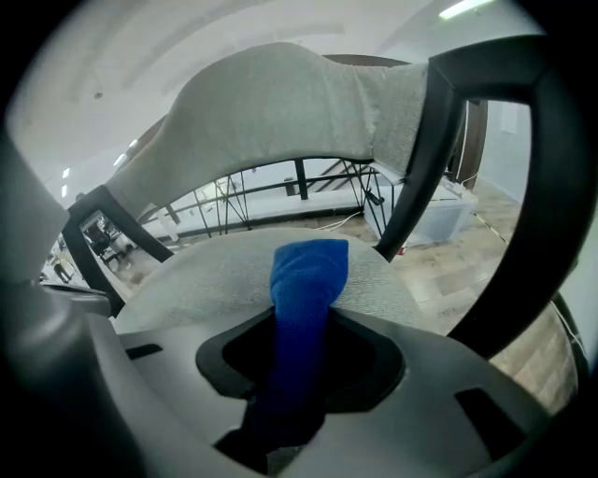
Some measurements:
The blue cloth located at (306, 281) appears at a camera distance of 3.7 inches.
Checking pixel (407, 152) against pixel (189, 187), the farther from the camera turns out to be pixel (189, 187).
Relative to the camera, pixel (249, 284) sits at a depth of 5.7 inches.
Pixel (230, 232) is farther from the camera than pixel (292, 273) by 39.9 inches.
